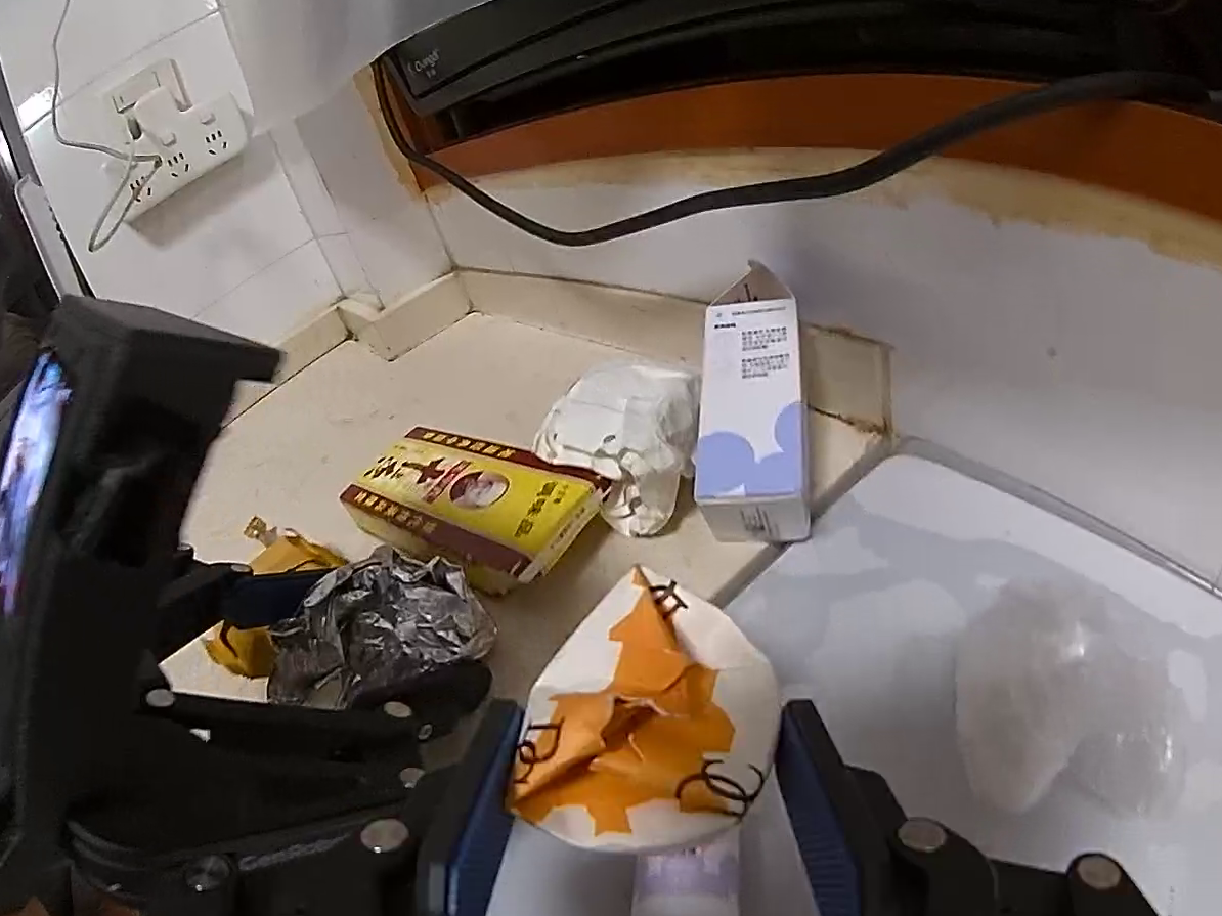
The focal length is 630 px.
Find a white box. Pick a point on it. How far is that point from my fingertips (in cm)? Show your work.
Where the fingertips would meet: at (654, 720), depth ≈ 12.9 cm
White box: at (752, 417), depth ≈ 20.1 cm
Ahead = object depth - fingertip depth = 20.1 - 12.9 = 7.2 cm
Right of the fingertips ≈ 3.3 cm
Down from the fingertips ≈ -8.0 cm
Straight-line distance = √(ahead² + right² + down²) = √(7.2² + 3.3² + (-8.0)²) = 11.3 cm
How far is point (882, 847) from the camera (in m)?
0.07
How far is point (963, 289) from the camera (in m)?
0.17
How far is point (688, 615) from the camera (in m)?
0.12
